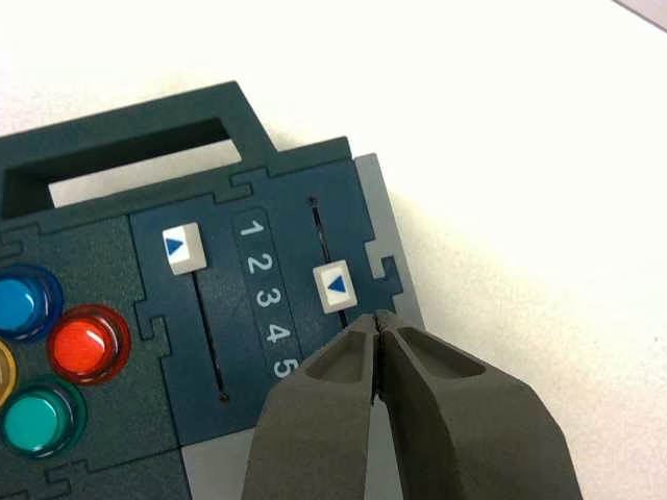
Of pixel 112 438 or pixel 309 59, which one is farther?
pixel 309 59

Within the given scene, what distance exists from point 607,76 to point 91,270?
32.0 centimetres

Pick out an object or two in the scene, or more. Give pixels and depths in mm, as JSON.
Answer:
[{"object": "dark blue slider panel", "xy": [225, 314], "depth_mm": 187}, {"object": "top slider", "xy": [336, 286], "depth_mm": 173}]

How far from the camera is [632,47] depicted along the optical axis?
0.926 feet

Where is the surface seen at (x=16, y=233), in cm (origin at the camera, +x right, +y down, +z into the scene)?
(-13.4, -0.7, 19.1)

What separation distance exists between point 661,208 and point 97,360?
1.068 feet

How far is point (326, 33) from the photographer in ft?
0.944

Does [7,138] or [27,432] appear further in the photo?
[7,138]

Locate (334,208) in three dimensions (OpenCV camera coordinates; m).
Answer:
(0.000, -0.018, 0.190)

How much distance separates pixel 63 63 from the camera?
0.950 ft

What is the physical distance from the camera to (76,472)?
0.182m

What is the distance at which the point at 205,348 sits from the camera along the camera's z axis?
0.186 m

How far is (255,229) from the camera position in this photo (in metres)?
0.190

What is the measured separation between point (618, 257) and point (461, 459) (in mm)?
260

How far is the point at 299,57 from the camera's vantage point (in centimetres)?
28.7

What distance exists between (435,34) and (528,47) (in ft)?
0.205

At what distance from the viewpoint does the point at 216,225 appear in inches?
7.49

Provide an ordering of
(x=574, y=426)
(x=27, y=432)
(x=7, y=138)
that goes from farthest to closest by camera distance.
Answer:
(x=574, y=426)
(x=7, y=138)
(x=27, y=432)
